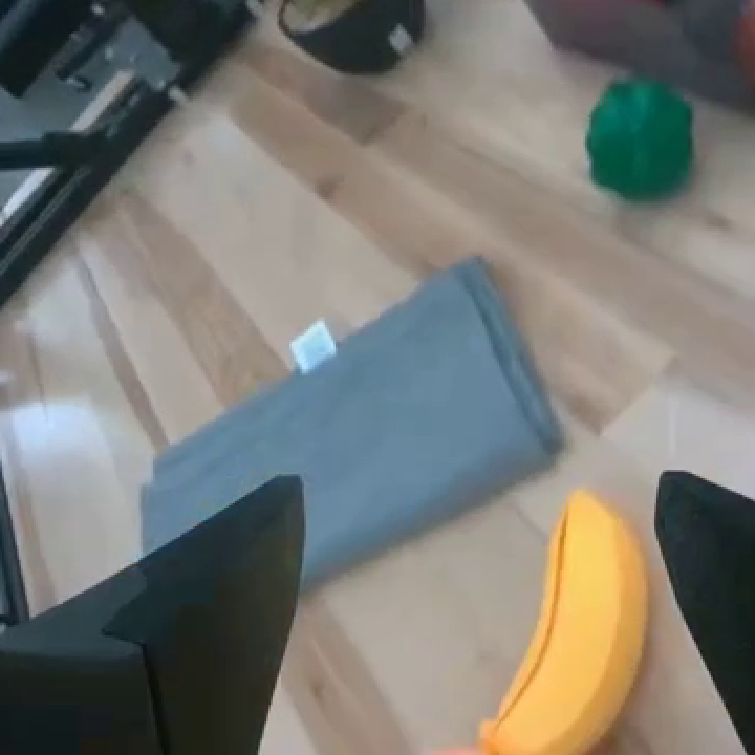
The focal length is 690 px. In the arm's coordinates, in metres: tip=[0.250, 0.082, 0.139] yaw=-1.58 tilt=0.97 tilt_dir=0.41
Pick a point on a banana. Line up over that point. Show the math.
Banana: pixel (586, 617)
Spot straight below the gripper: (689, 630)
Error right in the image ≈ -0.026 m
Error up in the image ≈ 0.002 m
Image right, in the arm's axes = (cos(yaw), sin(yaw)) = (cos(-1.58), sin(-1.58)) = (-0.009, -1.000)
Image up, in the arm's axes = (-sin(yaw), cos(yaw)) = (1.000, -0.009)
Move = error right * image right + error up * image up = -0.026 * (-0.009, -1.000) + 0.002 * (1.000, -0.009) = (0.002, 0.026) m
Goal = tip + move = (0.250, 0.082) + (0.002, 0.026) = (0.252, 0.108) m
Distance to move = sqrt(0.002^2 + 0.026^2) = 0.026 m
Lined up before the move (within 0.02 m)? 0.026 >= 0.02, so no
